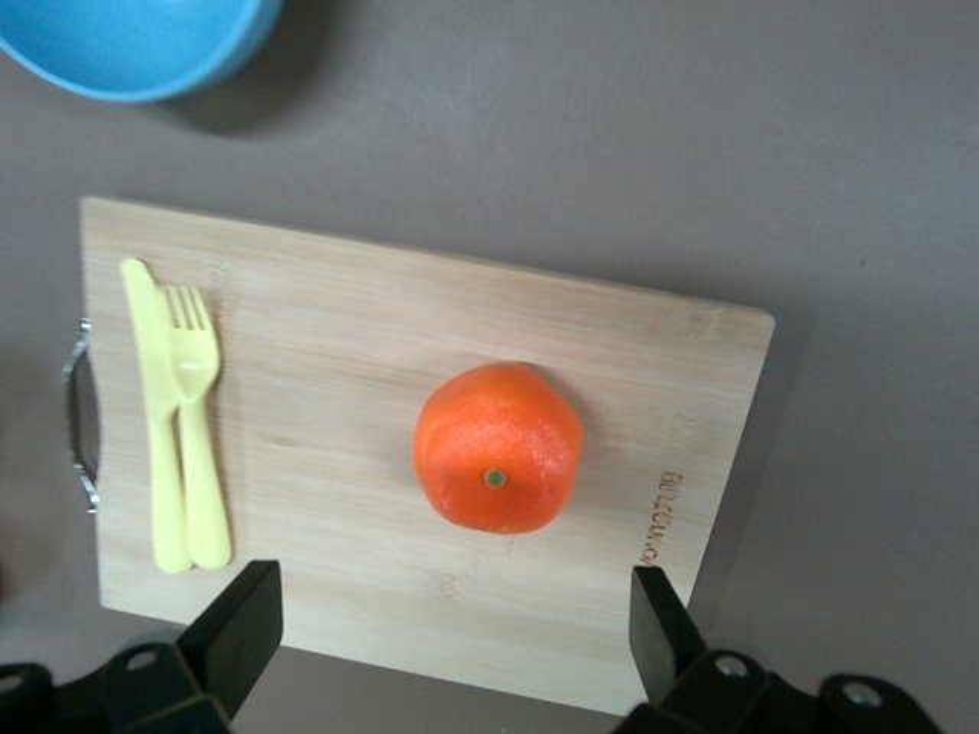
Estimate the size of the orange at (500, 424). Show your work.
True size ≈ 7.5 cm
Edges: (480, 530), (513, 363)
Size in pixels = √((513 − 480)² + (530 − 363)²) = 170 px
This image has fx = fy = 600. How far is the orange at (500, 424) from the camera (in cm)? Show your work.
Distance from the camera = focal length × true size / size in pixels = 600 × 7.5 / 170 = 26.5 cm
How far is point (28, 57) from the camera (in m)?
0.233
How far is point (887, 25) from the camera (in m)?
0.245
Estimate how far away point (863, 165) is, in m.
0.260
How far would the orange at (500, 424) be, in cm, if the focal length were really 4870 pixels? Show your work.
Distance from the camera = focal length × true size / size in pixels = 4870 × 7.5 / 170 = 214.9 cm
